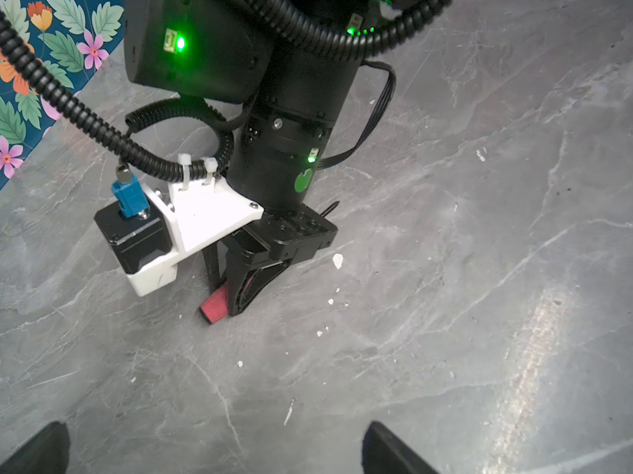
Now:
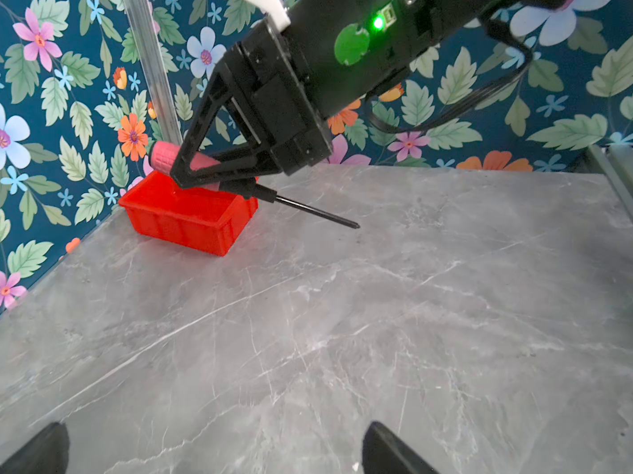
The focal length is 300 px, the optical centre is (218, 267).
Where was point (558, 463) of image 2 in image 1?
[536, 74]
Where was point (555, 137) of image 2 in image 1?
out of view
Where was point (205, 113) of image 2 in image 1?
moved
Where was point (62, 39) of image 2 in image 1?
out of view
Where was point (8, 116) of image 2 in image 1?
out of view
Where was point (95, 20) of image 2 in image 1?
out of view
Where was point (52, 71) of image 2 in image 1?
out of view
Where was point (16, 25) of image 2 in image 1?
out of view
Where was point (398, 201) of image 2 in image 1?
out of view
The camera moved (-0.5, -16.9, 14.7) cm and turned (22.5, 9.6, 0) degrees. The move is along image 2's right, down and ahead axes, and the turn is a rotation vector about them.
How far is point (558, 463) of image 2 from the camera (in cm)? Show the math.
In image 1: (536, 74)
Lens distortion: small, but non-square pixels can throw off triangulation
Estimated depth ≈ 21.3 cm
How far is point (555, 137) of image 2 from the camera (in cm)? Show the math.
In image 1: out of view, so can't triangulate
Estimated depth ≈ 45.4 cm
